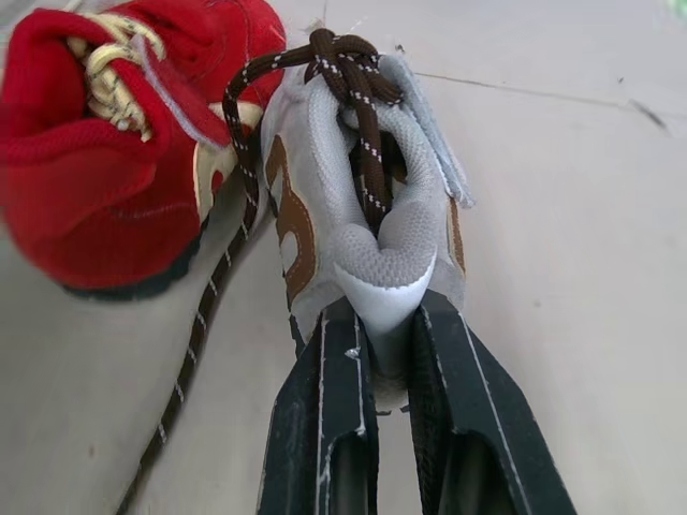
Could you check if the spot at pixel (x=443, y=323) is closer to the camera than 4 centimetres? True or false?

false

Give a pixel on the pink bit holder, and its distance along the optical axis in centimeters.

not in view

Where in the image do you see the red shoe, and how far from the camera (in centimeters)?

(x=108, y=138), 11 centimetres

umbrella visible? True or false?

false

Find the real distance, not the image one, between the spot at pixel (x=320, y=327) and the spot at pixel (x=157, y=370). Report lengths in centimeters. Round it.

11

